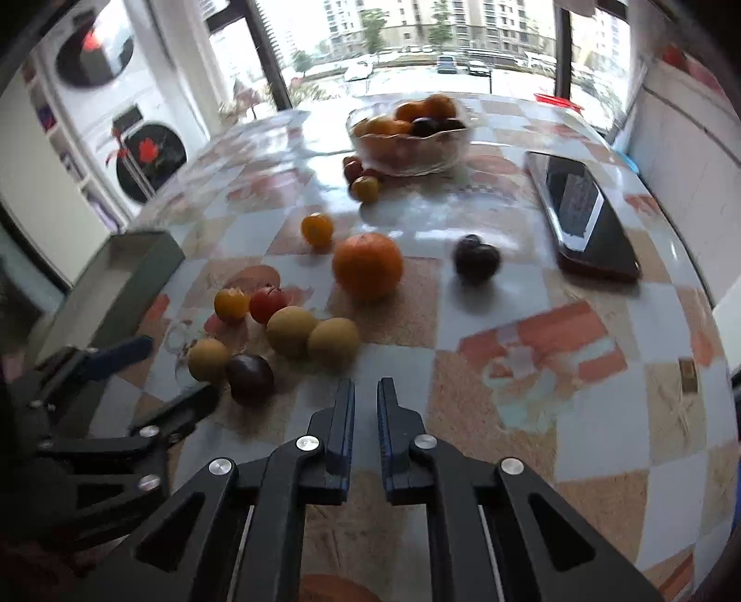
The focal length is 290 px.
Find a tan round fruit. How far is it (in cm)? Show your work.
Pixel: (289, 329)
Opposite edges: (280, 354), (299, 307)
Apparent size = √((299 − 280)² + (354 − 307)²) = 51 px
True size ≈ 2.7 cm
Depth = focal length × true size / apparent size = 290 × 2.7 / 51 = 15.4 cm
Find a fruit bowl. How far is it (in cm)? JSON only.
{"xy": [405, 155], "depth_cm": 20.9}
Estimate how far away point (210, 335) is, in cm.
17.6
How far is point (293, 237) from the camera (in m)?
0.214
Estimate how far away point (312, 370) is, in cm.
14.8
